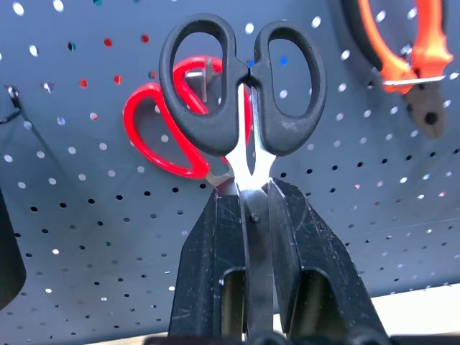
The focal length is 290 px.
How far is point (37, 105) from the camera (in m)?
0.20
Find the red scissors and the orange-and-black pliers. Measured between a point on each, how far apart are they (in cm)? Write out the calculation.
Red scissors: pixel (200, 170), depth ~ 22.7 cm
Orange-and-black pliers: pixel (415, 82), depth ~ 20.0 cm
Gap in the image plane ~ 16.9 cm
Depth gap = 22.7 - 20.0 = 2.7 cm
Total distance = sqrt(gap in the image plane**2 + depth gap**2) = sqrt(16.9**2 + 2.7**2) = 17.1 cm
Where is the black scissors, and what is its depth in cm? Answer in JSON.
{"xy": [216, 132], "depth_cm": 9.4}
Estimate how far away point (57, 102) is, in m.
0.21
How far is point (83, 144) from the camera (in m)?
0.22
